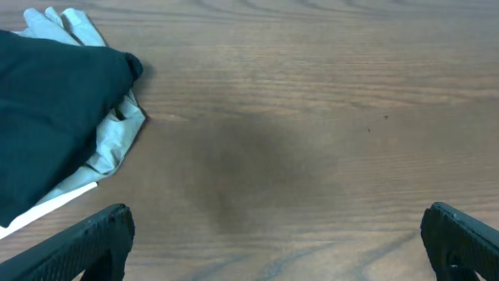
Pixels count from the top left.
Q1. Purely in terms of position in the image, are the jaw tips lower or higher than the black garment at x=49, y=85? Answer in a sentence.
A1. The jaw tips are lower in the image.

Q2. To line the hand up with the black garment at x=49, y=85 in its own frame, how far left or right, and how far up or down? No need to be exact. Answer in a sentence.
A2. To line the gripper up with the black garment at x=49, y=85 in its own frame, it should move 24 centimeters to the left and 4 centimeters down.

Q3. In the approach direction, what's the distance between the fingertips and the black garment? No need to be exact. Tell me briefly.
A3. Looks like 22 centimeters.

